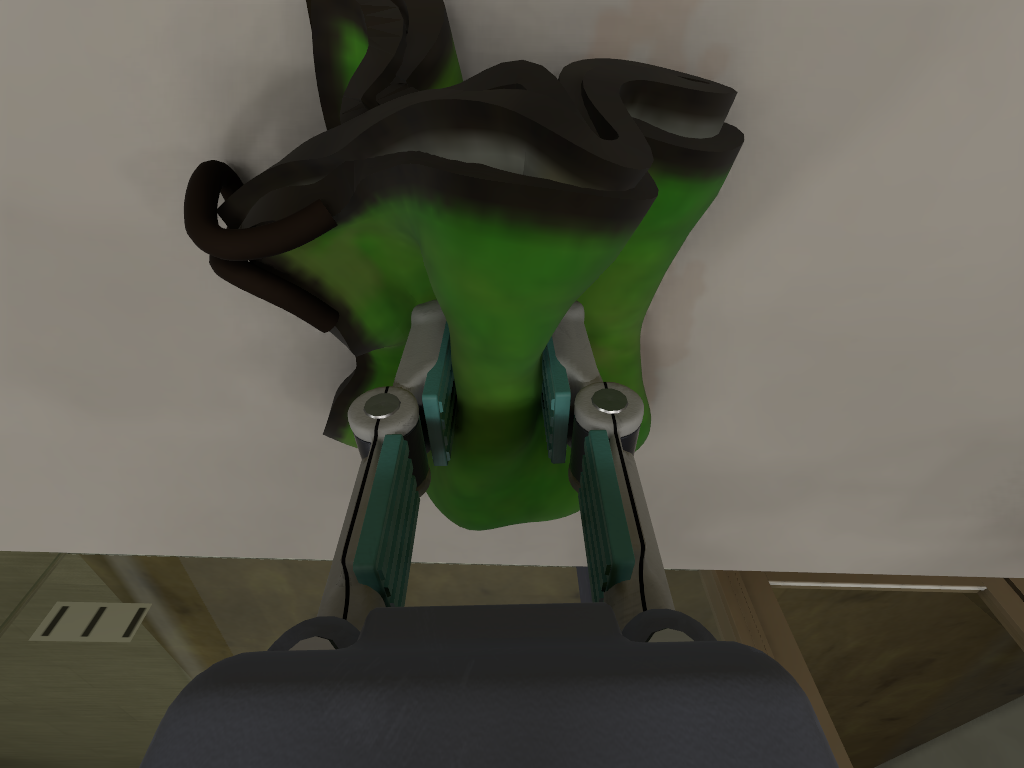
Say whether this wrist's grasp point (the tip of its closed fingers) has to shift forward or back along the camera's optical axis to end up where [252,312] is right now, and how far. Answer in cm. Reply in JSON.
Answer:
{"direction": "forward", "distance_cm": 2.4}

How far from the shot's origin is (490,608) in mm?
61

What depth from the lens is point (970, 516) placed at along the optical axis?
24.1 cm

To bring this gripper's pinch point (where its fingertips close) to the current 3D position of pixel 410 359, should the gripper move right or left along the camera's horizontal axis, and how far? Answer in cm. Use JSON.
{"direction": "left", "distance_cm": 2.1}

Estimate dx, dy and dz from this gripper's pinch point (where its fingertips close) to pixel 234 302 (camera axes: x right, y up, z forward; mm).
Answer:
(-89, 21, 22)

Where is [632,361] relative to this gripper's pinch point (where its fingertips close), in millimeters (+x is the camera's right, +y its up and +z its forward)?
(43, 1, 18)

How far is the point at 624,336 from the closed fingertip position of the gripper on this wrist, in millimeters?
42

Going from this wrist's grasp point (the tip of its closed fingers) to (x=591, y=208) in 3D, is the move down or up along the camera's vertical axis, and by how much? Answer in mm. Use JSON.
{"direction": "up", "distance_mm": 24}

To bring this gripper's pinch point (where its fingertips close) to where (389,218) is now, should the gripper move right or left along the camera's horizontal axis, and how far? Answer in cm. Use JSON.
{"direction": "left", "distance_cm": 2.4}

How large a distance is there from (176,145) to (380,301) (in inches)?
2.77

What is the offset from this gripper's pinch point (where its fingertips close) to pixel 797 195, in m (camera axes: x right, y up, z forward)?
(0.087, 0.049, 0.003)

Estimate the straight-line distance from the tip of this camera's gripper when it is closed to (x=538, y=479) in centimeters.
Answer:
3.6

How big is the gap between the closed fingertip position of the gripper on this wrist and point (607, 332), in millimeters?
36

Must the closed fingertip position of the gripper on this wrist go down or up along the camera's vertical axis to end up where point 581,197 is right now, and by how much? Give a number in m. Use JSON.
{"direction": "up", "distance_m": 0.025}

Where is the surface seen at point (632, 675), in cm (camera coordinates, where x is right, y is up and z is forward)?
(1.3, -3.1, 5.0)

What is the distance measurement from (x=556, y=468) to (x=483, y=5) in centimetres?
11.9

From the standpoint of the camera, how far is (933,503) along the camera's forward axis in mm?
233

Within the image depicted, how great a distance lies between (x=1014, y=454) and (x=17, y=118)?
377mm

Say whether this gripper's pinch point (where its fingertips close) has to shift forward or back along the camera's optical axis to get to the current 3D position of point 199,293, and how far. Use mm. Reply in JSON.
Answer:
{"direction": "forward", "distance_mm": 20}

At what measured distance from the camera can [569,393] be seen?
4.21 inches
